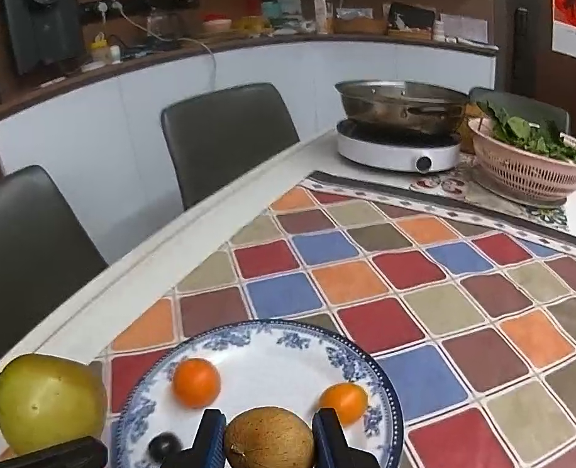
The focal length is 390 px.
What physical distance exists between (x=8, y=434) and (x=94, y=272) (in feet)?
2.388

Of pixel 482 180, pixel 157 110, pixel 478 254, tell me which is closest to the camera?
pixel 478 254

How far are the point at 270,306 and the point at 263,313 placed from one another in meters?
0.014

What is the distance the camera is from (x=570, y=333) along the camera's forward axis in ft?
1.056

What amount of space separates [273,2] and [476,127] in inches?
72.60

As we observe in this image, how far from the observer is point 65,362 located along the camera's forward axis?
0.422 feet

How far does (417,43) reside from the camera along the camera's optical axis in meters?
1.566

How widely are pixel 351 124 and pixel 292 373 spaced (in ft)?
1.888

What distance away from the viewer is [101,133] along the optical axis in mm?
932

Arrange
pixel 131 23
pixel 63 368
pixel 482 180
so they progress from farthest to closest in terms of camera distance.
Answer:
pixel 131 23, pixel 482 180, pixel 63 368

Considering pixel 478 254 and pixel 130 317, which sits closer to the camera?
pixel 130 317

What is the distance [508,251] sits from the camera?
1.494 feet

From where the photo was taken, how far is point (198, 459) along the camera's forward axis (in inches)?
3.18

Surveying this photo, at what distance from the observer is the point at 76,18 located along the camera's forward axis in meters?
1.063

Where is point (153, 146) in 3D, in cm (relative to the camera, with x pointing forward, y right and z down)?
(109.5, -39.3, -27.3)

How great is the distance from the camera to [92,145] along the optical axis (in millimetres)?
915

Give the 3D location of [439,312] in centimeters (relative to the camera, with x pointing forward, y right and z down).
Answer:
(36.3, 15.3, 7.4)

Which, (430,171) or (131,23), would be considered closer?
(430,171)

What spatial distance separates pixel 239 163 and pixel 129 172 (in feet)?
1.213

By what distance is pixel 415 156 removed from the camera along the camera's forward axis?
24.83 inches

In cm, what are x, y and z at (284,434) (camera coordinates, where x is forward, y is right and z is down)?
(9.7, -0.1, 5.5)

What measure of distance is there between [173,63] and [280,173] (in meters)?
0.669

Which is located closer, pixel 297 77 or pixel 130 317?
pixel 130 317
